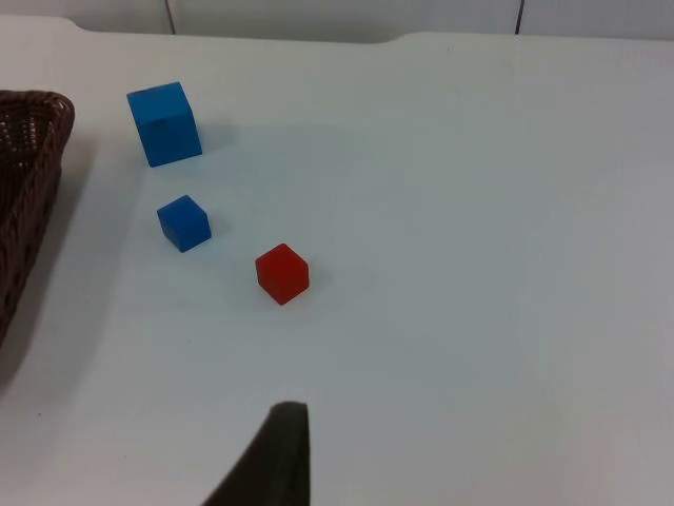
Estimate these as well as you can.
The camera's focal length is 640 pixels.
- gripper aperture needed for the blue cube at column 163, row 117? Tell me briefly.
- It measures about 4.8 cm.
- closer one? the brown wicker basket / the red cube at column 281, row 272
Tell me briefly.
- Should be the red cube.
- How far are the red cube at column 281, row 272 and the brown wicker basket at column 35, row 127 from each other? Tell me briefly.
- About 25.9 cm apart.
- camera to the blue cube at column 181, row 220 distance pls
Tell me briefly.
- I'd estimate 51.1 cm.
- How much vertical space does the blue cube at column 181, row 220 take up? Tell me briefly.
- It's 2.9 cm tall.
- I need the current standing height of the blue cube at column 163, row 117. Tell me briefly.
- I'd say 5.0 cm.
